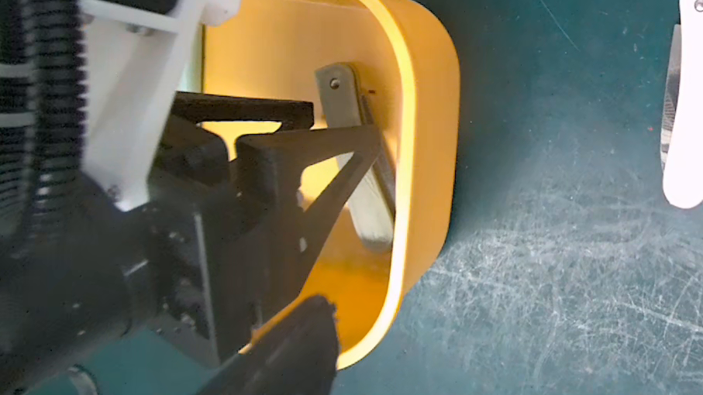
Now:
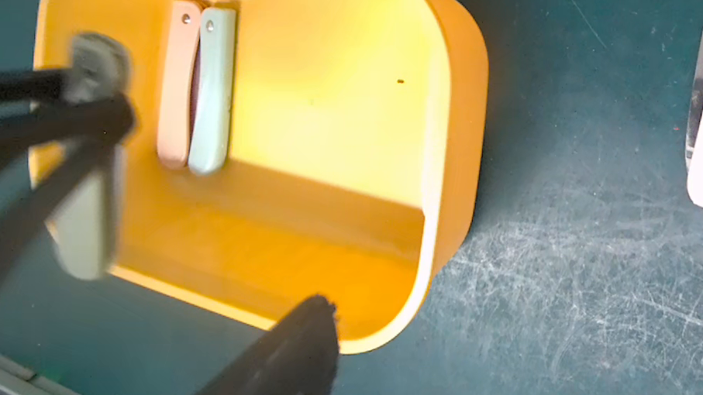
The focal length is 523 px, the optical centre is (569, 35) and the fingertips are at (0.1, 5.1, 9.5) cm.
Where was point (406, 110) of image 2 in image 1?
[379, 120]
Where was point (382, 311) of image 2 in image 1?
[358, 325]
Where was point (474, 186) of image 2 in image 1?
[449, 195]
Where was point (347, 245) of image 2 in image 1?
[320, 262]
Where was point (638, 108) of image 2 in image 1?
[612, 110]
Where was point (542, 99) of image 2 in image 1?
[516, 104]
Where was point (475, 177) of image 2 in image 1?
[450, 187]
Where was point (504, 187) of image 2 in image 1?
[480, 194]
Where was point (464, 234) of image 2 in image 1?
[441, 244]
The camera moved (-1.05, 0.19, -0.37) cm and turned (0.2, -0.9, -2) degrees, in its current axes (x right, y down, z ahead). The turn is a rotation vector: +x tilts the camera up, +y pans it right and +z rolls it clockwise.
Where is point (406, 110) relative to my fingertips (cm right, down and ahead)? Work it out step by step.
In image 1: (379, 120)
Lens distortion: small
With the camera's turn undone = (379, 120) rotated by (-0.2, 0.9, 2) degrees = (385, 115)
Parallax in x = 385 - 406 = -21 px
Pixels from centre = 385 - 569 = -184 px
Depth = (focal length * move right - pixels from centre * move ahead) / parallax = (523 * (-1.05) - (-184) * (-0.37)) / (-21) = (-549.15 - 68.08) / (-21) = -617.23 / (-21) = 29.4 cm
Right of the camera ≈ -9.2 cm
Down from the camera ≈ 3.9 cm
Offset = (right, down, depth) - fingertips = (-9.2, 3.9, 29.4) - (0.1, 5.1, 9.5) = (-9.3, -1.2, 19.9) cm
Between the fingers? no
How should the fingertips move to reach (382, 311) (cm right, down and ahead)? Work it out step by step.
In image 1: (358, 325)
Lens distortion: small
With the camera's turn undone = (358, 325) rotated by (-0.2, 0.9, 2) degrees = (357, 318)
Parallax in x = 357 - 382 = -25 px
Pixels from centre = 357 - 569 = -212 px
Depth = (focal length * move right - pixels from centre * move ahead) / parallax = (523 * (-1.05) - (-212) * (-0.37)) / (-25) = (-549.15 - 78.44) / (-25) = -627.59 / (-25) = 25.1 cm
Right of the camera ≈ -9.0 cm
Down from the camera ≈ 12.4 cm
Offset = (right, down, depth) - fingertips = (-9.0, 12.4, 25.1) - (0.1, 5.1, 9.5) = (-9.1, 7.3, 15.6) cm
Between the fingers? no
